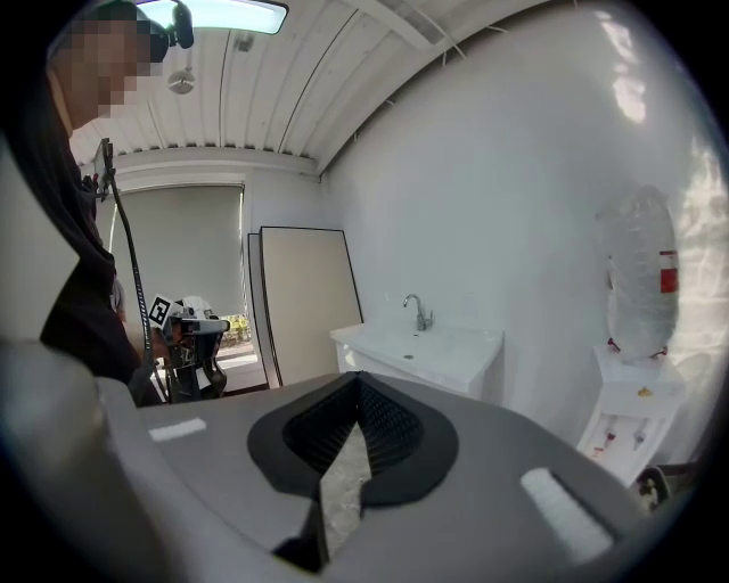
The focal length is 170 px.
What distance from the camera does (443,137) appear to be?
859mm

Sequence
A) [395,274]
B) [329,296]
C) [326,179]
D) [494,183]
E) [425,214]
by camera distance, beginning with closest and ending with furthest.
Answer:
[494,183], [425,214], [395,274], [329,296], [326,179]

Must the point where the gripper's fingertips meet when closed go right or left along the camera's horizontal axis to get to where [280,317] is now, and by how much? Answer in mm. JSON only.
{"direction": "left", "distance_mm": 685}

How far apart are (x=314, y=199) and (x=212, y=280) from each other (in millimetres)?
1661

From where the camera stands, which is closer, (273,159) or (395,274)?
(395,274)

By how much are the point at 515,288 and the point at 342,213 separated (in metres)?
1.812

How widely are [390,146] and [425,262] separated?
1.079m

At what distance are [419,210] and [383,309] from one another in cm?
87.7

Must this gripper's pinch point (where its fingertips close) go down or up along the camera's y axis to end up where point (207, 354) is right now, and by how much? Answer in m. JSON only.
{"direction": "down", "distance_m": 0.103}

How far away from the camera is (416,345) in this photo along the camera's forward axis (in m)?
0.897

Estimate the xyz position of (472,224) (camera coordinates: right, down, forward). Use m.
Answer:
(0.641, -0.361, 0.849)

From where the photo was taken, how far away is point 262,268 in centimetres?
144.0

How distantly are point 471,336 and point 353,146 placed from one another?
2156mm

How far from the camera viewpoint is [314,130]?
152.9cm

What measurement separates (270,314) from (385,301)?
1.010m

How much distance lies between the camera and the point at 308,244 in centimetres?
170.1

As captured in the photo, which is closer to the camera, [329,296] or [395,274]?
[395,274]

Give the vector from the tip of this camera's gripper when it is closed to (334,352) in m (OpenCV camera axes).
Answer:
(-0.239, 0.565, 1.470)

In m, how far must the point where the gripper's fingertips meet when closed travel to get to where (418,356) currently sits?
0.758

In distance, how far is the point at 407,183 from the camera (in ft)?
3.836

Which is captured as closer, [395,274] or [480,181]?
[480,181]

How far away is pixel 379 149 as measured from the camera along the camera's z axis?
4.369 feet

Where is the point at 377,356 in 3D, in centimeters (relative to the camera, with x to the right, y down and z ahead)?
(9.4, 36.9, 87.9)

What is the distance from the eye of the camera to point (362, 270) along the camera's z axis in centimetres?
172.4

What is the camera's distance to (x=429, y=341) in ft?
3.058

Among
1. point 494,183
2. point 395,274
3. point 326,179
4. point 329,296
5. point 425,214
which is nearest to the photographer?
point 494,183

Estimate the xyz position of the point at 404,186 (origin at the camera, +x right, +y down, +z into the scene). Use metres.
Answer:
(0.346, -0.786, 1.190)
